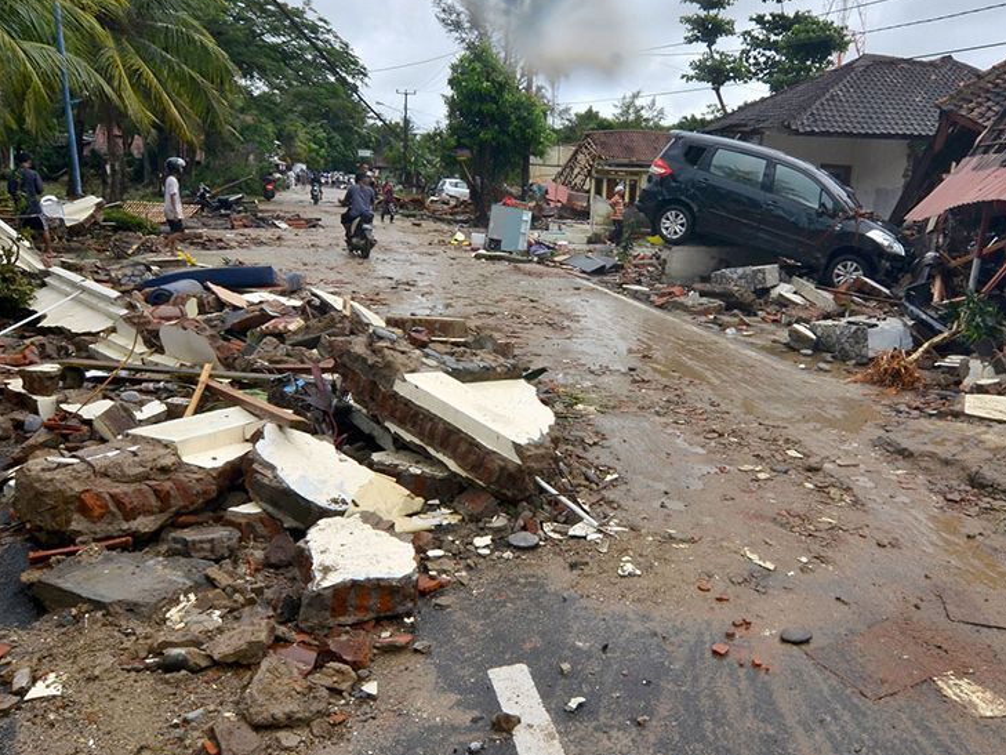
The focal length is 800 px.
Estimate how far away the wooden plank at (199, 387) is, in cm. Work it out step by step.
Endpoints: (210, 363), (188, 417)
True size ≈ 38.8 cm
Apparent size = √((210 - 188)² + (417 - 363)²) = 58 px
Depth = focal length × true size / apparent size = 800 × 38.8 / 58 = 535.2 cm
